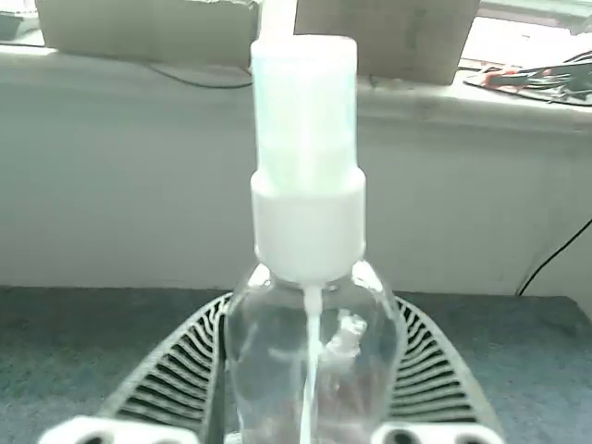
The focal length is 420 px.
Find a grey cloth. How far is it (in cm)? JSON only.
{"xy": [70, 342], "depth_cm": 44.6}
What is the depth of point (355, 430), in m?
0.11
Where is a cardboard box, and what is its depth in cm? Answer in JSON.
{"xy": [173, 31], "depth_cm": 36.8}
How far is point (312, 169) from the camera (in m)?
0.08
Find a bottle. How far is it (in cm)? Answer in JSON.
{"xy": [315, 338], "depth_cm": 9.8}
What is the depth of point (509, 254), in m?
0.56
